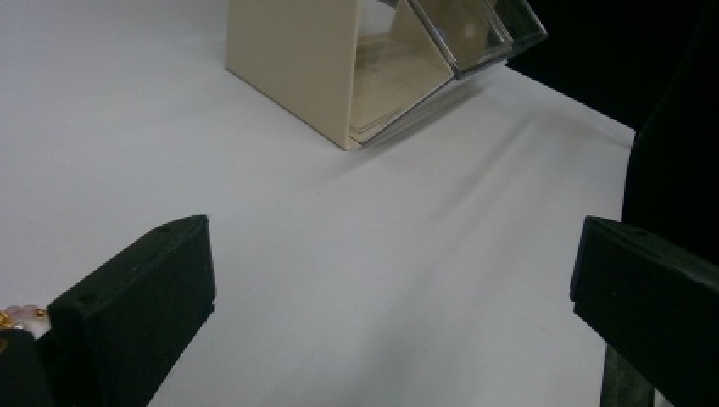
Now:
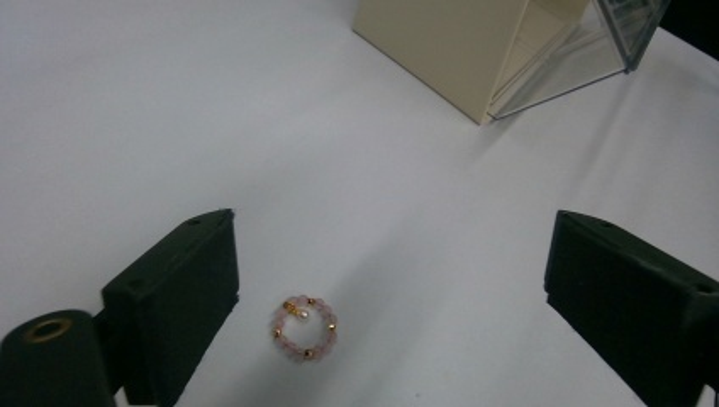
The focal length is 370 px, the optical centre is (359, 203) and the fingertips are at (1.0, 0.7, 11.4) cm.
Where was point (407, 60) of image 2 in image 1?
[274, 92]
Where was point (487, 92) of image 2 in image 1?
[344, 114]
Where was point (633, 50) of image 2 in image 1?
[465, 62]
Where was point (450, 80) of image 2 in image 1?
[312, 107]
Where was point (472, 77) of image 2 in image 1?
[329, 100]
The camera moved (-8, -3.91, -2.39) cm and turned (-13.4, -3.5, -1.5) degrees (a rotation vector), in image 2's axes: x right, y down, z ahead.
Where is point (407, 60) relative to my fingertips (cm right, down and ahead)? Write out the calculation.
Same point in image 1: (274, 92)
Lens distortion: small
Corrected for the turn = (274, 92) rotated by (13.4, 3.5, 1.5) degrees = (294, -11)
Shift in x = 294 - 407 = -113 px
Pixels from centre = 294 - 359 = -65 px
Depth = (focal length × move right - pixels from centre × move ahead) / shift = (370 × (-8) - (-65) × (-2.39)) / (-113) = (-2960 - 155.35) / (-113) = -3115.35 / (-113) = 27.6 cm
Right of the camera = (x - centre x) × depth / focal length = (407 - 359) × 27.6 / 370 = 3.6 cm
Down from the camera = (y - centre y) × depth / focal length = (60 - 203) × 27.6 / 370 = -10.7 cm
Offset = (right, down, depth) - fingertips = (3.6, -10.7, 27.6) - (1.0, 0.7, 11.4) = (2.6, -11.4, 16.2) cm
Between the fingers? no
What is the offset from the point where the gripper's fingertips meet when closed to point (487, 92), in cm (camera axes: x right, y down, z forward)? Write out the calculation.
Same point in image 1: (344, 114)
Lens distortion: small
Corrected for the turn = (344, 114) rotated by (13.4, 3.5, 1.5) degrees = (370, 15)
Shift in x = 370 - 487 = -117 px
Pixels from centre = 370 - 359 = 11 px
Depth = (focal length × move right - pixels from centre × move ahead) / shift = (370 × (-8) - 11 × (-2.39)) / (-117) = (-2960 - (-26.29)) / (-117) = -2933.71 / (-117) = 25.1 cm
Right of the camera = (x - centre x) × depth / focal length = (487 - 359) × 25.1 / 370 = 8.7 cm
Down from the camera = (y - centre y) × depth / focal length = (92 - 203) × 25.1 / 370 = -7.5 cm
Offset = (right, down, depth) - fingertips = (8.7, -7.5, 25.1) - (1.0, 0.7, 11.4) = (7.7, -8.2, 13.7) cm
Between the fingers? no
